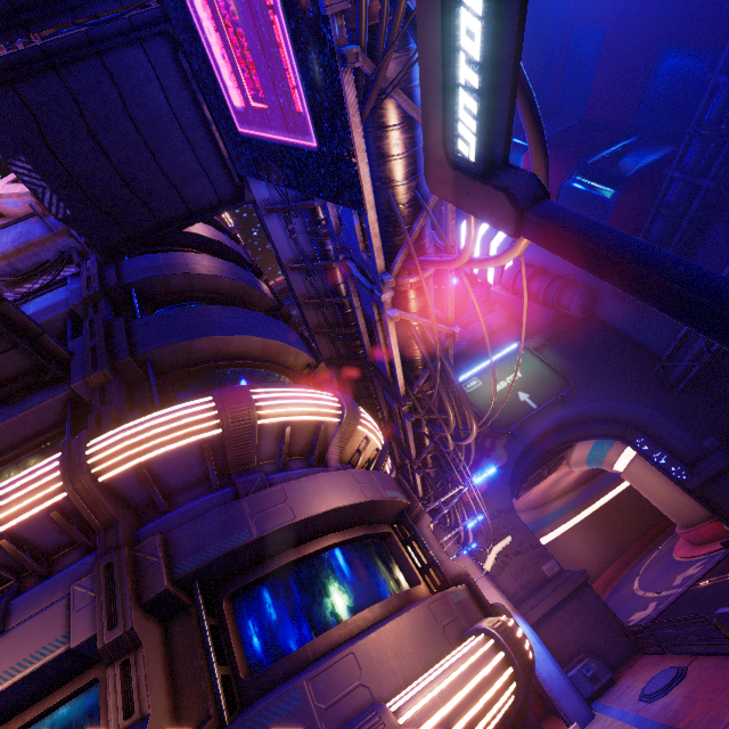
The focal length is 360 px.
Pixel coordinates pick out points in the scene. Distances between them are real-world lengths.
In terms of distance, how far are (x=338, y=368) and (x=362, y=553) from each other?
35.1ft

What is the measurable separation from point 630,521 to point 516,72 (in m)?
75.0

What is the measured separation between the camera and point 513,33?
1.95m

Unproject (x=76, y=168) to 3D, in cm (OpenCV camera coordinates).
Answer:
(-647, -442, 820)

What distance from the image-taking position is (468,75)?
215 centimetres

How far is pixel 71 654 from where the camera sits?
4.49 meters

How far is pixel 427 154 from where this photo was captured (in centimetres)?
278

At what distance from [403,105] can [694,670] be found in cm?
2028

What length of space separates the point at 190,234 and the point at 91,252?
2898 millimetres

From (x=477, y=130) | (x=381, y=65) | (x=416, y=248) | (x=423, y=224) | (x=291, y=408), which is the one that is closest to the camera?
(x=477, y=130)

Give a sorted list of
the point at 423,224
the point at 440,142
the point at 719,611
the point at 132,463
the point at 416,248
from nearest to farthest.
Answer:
1. the point at 440,142
2. the point at 132,463
3. the point at 423,224
4. the point at 416,248
5. the point at 719,611

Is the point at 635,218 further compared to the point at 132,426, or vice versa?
the point at 635,218

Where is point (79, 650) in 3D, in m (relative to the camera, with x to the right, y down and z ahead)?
(-3.42, 3.43, 4.36)

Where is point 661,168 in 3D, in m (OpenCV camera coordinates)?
(23.61, -15.63, 29.00)

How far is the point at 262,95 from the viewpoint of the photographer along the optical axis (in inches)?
261

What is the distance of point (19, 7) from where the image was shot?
6.51 metres

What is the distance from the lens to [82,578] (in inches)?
193

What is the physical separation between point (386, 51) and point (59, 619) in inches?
323

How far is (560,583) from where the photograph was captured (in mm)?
21219

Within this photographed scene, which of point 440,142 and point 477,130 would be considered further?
point 440,142

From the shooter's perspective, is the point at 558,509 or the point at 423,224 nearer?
the point at 423,224

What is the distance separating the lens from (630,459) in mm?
33750

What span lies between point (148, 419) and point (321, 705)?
4.33 meters
